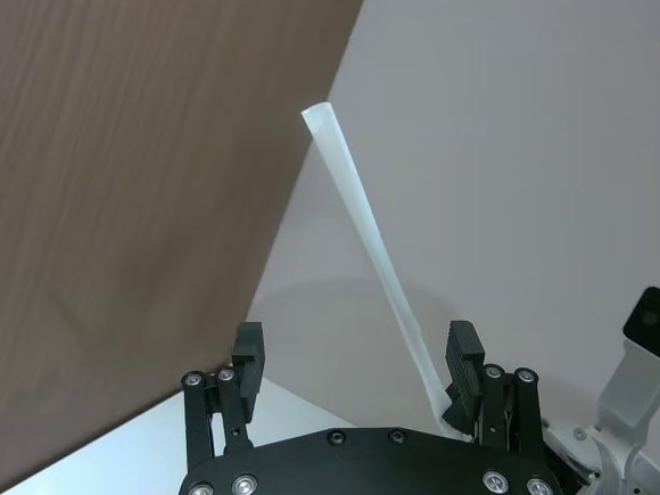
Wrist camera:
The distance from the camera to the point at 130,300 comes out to 46.3 cm.
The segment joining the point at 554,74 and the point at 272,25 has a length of 37.8 cm.
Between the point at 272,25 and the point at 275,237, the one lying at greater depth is the point at 275,237.
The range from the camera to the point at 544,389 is 64.4 cm.
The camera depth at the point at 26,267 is 33.5 cm.
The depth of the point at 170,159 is 43.0 cm.
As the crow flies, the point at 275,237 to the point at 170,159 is 32.6 cm.
